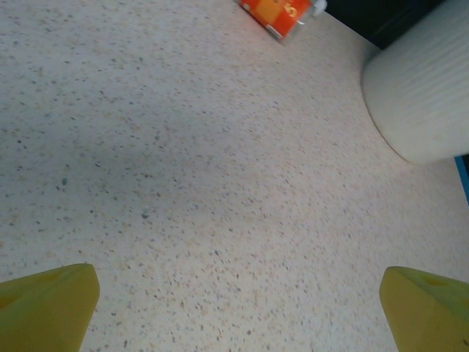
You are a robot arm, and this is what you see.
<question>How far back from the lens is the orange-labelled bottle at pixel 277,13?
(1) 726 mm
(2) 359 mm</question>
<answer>(2)</answer>
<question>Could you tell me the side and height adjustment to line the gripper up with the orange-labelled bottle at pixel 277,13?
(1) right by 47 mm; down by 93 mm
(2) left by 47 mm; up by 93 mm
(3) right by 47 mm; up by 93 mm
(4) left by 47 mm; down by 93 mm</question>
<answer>(3)</answer>
